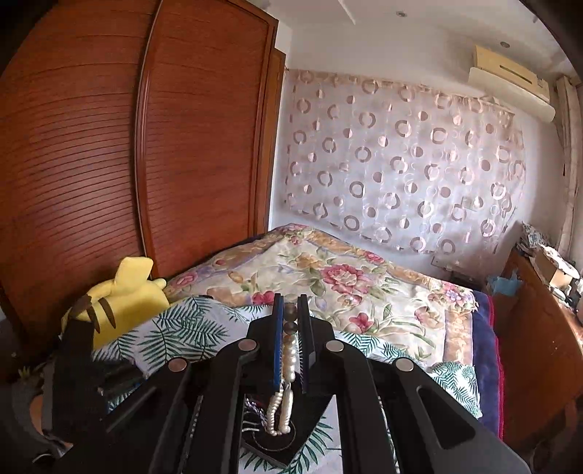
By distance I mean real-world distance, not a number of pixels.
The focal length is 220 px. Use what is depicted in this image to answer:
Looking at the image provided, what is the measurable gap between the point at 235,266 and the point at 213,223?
294 millimetres

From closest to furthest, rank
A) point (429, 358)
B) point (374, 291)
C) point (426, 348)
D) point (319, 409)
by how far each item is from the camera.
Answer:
point (319, 409) < point (429, 358) < point (426, 348) < point (374, 291)

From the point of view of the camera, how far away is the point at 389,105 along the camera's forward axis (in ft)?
4.858

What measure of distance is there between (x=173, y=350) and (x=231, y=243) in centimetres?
100.7

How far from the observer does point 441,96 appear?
3.967 ft

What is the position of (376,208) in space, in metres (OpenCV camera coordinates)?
(0.759, -0.334, 1.875)

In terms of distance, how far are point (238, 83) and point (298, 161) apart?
126.2 cm

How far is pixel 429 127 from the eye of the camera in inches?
54.28

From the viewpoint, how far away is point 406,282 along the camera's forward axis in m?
1.114

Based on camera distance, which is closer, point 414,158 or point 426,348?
point 426,348

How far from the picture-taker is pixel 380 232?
75.80 inches

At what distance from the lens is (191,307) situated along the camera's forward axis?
44.2cm

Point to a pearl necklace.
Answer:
(282, 405)

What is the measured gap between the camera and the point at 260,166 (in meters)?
1.286

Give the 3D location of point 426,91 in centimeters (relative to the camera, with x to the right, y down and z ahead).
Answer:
(111.6, -126.8, 126.0)

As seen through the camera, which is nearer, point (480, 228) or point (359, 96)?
point (480, 228)

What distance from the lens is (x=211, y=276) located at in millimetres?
898

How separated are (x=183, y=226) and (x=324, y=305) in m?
0.721
